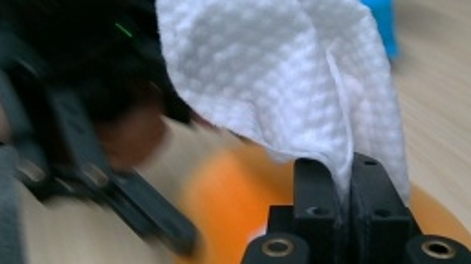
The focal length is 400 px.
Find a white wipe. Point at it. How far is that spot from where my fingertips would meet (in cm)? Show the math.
Where the fingertips would meet: pixel (326, 177), depth ≈ 11.2 cm
White wipe: pixel (273, 63), depth ≈ 9.8 cm
Forward = object depth - fingertip depth = 9.8 - 11.2 = -1.4 cm
Right of the fingertips ≈ -1.4 cm
Down from the fingertips ≈ -2.9 cm
Distance = sqrt(forward^2 + right^2 + down^2) = sqrt((-1.4)^2 + (-1.4)^2 + (-2.9)^2) = 3.5 cm
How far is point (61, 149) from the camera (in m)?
0.160
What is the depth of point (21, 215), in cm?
28.4
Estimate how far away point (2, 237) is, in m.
1.117
